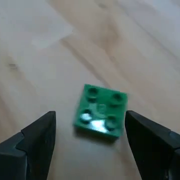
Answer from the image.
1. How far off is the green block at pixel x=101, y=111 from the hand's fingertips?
around 9 millimeters
